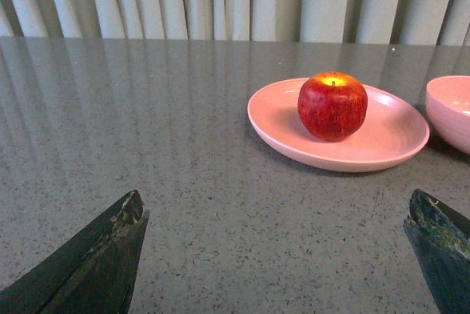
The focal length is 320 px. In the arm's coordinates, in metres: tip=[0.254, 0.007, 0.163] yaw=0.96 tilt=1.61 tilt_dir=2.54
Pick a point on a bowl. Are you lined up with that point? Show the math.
Bowl: at (461, 102)
Where the gripper would land if it went straight down: below the picture
Offset right in the picture ≈ 0.259 m
Offset up in the picture ≈ 0.273 m
Picture right, in the arm's axes = (cos(yaw), sin(yaw)) = (cos(0.96), sin(0.96)) = (0.574, 0.819)
Picture up, in the arm's axes = (-sin(yaw), cos(yaw)) = (-0.819, 0.574)
Move = offset right × picture right + offset up × picture up = 0.259 × (0.574, 0.819) + 0.273 × (-0.819, 0.574) = (-0.075, 0.369) m
Target = tip + move = (0.254, 0.007) + (-0.075, 0.369) = (0.179, 0.376) m
Distance to move = √((-0.075)² + 0.369²) = 0.377 m
Lined up (within 0.02 m)? 0.377 ≥ 0.02, so no
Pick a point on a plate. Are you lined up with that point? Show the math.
Plate: at (392, 134)
Where the gripper would land if it went straight down: below the picture
Offset right in the picture ≈ 0.162 m
Offset up in the picture ≈ 0.232 m
Picture right, in the arm's axes = (cos(yaw), sin(yaw)) = (cos(0.96), sin(0.96)) = (0.574, 0.819)
Picture up, in the arm's axes = (-sin(yaw), cos(yaw)) = (-0.819, 0.574)
Move = offset right × picture right + offset up × picture up = 0.162 × (0.574, 0.819) + 0.232 × (-0.819, 0.574) = (-0.097, 0.266) m
Target = tip + move = (0.254, 0.007) + (-0.097, 0.266) = (0.157, 0.273) m
Distance to move = √((-0.097)² + 0.266²) = 0.283 m
Lined up (within 0.02 m)? 0.283 ≥ 0.02, so no
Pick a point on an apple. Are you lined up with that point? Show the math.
Apple: at (333, 98)
Where the gripper would land if it went straight down: below the picture
Offset right in the picture ≈ 0.082 m
Offset up in the picture ≈ 0.206 m
Picture right, in the arm's axes = (cos(yaw), sin(yaw)) = (cos(0.96), sin(0.96)) = (0.574, 0.819)
Picture up, in the arm's axes = (-sin(yaw), cos(yaw)) = (-0.819, 0.574)
Move = offset right × picture right + offset up × picture up = 0.082 × (0.574, 0.819) + 0.206 × (-0.819, 0.574) = (-0.122, 0.185) m
Target = tip + move = (0.254, 0.007) + (-0.122, 0.185) = (0.132, 0.192) m
Distance to move = √((-0.122)² + 0.185²) = 0.222 m
Lined up (within 0.02 m)? 0.222 ≥ 0.02, so no
